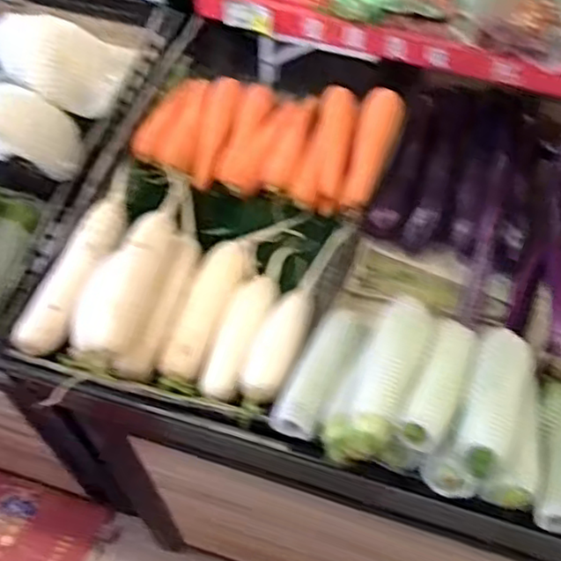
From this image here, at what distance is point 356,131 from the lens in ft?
3.41

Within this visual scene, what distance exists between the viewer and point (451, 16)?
3.289 feet

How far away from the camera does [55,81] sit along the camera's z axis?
1154 millimetres

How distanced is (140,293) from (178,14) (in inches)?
24.42

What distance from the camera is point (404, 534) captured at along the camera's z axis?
1.32 metres

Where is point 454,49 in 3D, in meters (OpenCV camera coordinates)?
(0.281, -0.355, 1.035)

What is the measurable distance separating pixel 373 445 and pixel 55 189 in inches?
27.78

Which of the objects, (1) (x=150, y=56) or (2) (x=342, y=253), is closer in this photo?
(2) (x=342, y=253)

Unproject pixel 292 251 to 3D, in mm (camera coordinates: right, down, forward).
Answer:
(26, -39, 1010)

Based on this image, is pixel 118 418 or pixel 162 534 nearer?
pixel 118 418

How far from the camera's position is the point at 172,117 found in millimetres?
1142

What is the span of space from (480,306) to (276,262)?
312 mm

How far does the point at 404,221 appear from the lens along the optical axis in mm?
971

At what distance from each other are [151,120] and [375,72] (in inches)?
14.73

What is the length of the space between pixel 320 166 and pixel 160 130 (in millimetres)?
277

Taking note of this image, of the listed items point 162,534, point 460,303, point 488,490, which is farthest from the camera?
point 162,534

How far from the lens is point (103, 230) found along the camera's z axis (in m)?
1.02

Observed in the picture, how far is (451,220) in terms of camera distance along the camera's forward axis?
0.96 m

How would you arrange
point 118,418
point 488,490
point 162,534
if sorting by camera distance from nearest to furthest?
point 488,490
point 118,418
point 162,534

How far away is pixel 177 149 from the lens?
1119mm

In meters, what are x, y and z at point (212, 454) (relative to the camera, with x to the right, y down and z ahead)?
(-0.123, 0.336, 1.214)

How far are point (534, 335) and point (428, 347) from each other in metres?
0.20

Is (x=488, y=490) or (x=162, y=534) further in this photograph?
(x=162, y=534)
